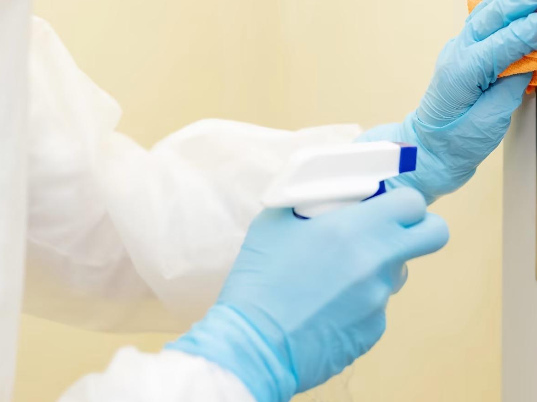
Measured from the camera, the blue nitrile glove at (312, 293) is 87.1 cm away.
